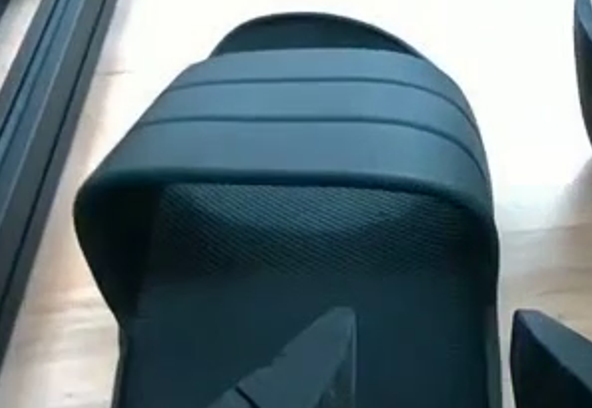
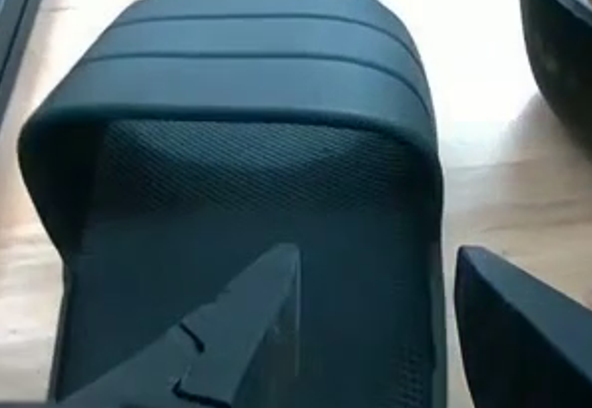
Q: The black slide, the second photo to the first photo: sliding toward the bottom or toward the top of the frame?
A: toward the bottom
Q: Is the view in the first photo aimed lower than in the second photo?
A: no
